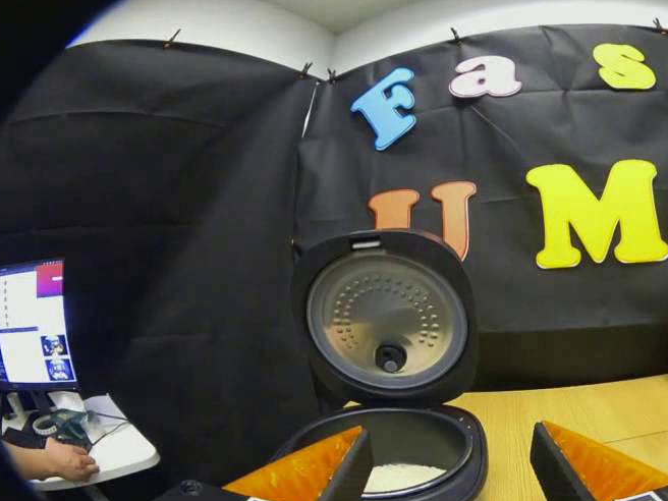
The photo places the spot at pixel <220, 319> at a depth of 89 centimetres.
The scene depth at the spot at pixel <612, 359> is 50 centimetres.
The spot at pixel <211, 151> and the spot at pixel <405, 281> are 89 centimetres apart.
Going straight from the spot at pixel <220, 319> to the spot at pixel <237, 96> covers 84 centimetres.
The Euclidean distance from the spot at pixel <612, 359> to the spot at pixel <541, 388> measures 20 centimetres.
